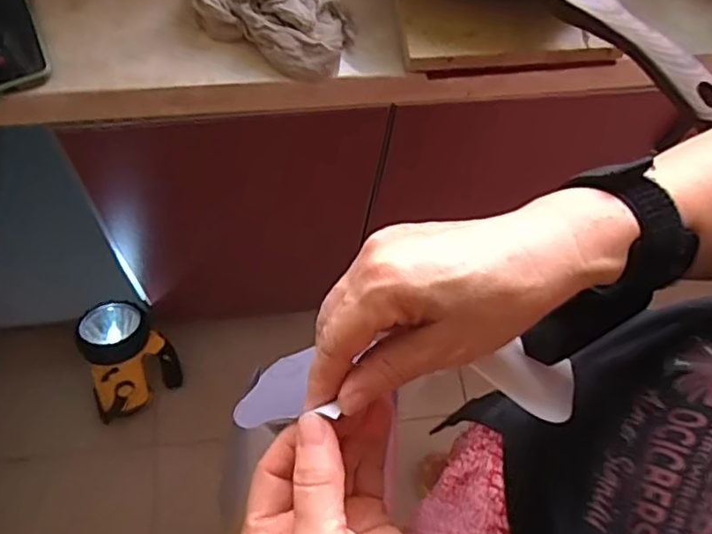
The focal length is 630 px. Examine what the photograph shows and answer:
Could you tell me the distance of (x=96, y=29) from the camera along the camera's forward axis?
558 mm

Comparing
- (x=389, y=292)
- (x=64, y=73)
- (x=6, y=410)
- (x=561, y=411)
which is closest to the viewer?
(x=389, y=292)

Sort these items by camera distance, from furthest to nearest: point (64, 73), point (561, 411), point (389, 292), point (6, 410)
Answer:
point (6, 410)
point (64, 73)
point (561, 411)
point (389, 292)

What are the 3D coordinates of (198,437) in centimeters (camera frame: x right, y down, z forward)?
(-29.1, 30.9, 116.7)

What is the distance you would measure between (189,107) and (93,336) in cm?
61.4

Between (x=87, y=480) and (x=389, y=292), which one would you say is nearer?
(x=389, y=292)

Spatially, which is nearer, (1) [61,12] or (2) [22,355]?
(1) [61,12]

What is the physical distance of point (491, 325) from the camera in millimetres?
259

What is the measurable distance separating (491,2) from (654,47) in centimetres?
15.1

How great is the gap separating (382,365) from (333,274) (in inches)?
34.26

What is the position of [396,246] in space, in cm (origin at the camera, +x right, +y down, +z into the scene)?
(1.7, -0.9, 26.8)

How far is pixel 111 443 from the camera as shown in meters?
1.142

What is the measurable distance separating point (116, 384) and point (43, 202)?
1.796ft

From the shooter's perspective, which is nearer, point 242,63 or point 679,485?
point 679,485

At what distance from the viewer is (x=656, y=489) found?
280 mm

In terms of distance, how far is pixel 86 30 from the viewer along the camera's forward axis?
55.7cm

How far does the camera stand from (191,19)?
0.570 m

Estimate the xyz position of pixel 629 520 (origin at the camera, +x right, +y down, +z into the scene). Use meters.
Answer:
(0.114, 0.105, 0.284)

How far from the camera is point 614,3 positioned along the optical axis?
1.592ft

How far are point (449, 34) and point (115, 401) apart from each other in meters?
0.857

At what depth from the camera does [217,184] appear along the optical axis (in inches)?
39.63

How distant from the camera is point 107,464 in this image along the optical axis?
1137 millimetres

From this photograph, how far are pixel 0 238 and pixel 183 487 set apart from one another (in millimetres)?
681
